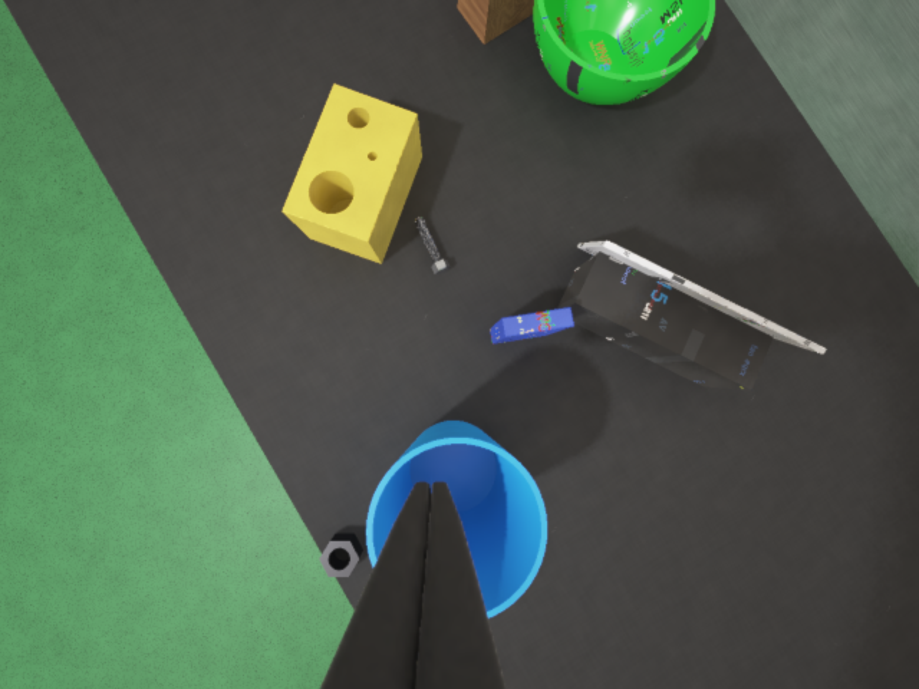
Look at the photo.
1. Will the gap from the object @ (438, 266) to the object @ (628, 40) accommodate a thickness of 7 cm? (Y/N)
Y
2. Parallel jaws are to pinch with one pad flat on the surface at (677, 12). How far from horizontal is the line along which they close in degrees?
22
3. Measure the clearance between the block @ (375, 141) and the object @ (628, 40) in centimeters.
11
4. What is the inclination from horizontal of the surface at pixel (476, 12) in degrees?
90
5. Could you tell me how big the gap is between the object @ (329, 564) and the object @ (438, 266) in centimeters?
22
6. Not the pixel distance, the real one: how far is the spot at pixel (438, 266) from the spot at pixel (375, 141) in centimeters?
10
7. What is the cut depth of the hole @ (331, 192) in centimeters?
4
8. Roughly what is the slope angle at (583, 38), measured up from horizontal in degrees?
2
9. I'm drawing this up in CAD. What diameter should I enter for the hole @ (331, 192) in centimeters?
3
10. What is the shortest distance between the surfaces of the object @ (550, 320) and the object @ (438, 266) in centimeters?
6
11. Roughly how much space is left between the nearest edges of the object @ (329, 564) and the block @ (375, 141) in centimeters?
22
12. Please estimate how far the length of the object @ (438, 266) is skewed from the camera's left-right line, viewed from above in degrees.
65
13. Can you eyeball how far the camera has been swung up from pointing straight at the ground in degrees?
5
